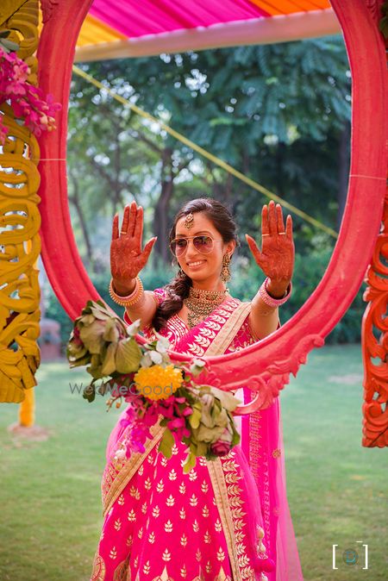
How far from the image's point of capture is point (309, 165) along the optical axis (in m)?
11.9

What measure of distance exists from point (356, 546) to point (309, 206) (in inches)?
358

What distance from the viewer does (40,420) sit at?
620 centimetres

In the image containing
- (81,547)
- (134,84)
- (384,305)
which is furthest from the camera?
(134,84)

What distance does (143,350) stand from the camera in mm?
2100

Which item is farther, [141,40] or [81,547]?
[141,40]

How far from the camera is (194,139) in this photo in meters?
10.4

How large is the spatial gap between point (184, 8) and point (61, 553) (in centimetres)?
284

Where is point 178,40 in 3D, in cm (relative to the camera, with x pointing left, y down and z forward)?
(9, -146, 412)

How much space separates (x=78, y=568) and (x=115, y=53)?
3130mm

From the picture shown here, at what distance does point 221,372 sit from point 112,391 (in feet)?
1.22

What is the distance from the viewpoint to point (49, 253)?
2.40m

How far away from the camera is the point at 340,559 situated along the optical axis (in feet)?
11.2

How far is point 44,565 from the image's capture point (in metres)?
3.31

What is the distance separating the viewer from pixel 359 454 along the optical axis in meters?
5.19

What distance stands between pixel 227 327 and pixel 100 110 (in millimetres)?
11746

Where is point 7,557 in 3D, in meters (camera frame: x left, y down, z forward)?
(0.90, 1.29, 3.39)

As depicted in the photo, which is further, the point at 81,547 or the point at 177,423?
the point at 81,547

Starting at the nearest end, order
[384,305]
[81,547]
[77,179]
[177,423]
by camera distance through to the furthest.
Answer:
[177,423] → [384,305] → [81,547] → [77,179]

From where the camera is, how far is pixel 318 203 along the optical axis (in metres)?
12.1

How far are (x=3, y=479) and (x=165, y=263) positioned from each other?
26.6 feet

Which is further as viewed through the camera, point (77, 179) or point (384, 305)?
point (77, 179)

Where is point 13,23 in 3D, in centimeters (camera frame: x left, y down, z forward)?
(60, -89, 235)
